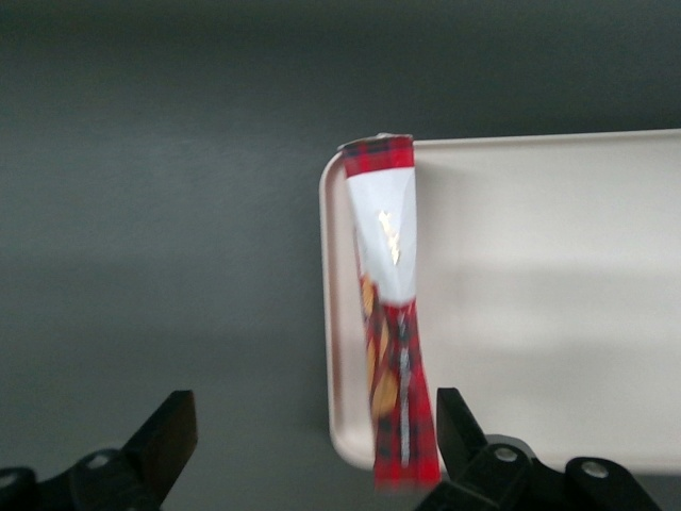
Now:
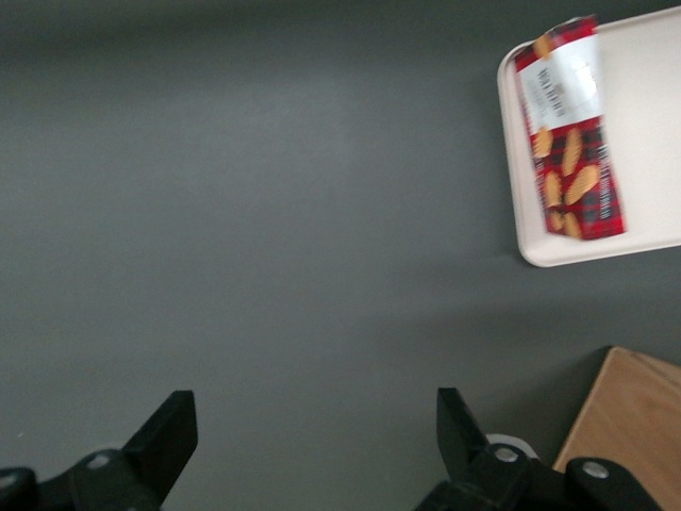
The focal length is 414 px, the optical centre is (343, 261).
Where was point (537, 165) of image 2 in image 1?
[366, 320]
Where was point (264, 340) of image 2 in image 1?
out of view
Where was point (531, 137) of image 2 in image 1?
[360, 280]
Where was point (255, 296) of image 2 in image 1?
out of view
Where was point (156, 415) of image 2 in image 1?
on the gripper
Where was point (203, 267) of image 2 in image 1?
out of view
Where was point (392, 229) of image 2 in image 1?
[160, 371]
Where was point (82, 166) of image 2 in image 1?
out of view
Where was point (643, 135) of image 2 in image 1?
[519, 301]
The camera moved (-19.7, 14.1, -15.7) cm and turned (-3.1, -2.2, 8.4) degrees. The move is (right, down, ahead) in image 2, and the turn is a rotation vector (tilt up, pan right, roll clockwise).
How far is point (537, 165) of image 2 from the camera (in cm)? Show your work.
Same point in image 1: (366, 320)
Lens distortion: small
Corrected for the turn = (366, 320) rotated by (3.1, 2.2, -8.4) degrees = (388, 292)
Disparity in x = 388 − 537 = -149 px
Pixels from centre = 388 − 343 = 45 px
Depth = (focal length × move right − pixels from centre × move ahead) ÷ disparity = (414 × (-19.7) − 45 × (-15.7)) ÷ (-149) = (-8155.8 − (-706.5)) ÷ (-149) = -7449.3 ÷ (-149) = 50.0 cm
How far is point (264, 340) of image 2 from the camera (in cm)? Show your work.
Same point in image 1: out of view, so can't triangulate
Depth by eye ≈ 58.2 cm
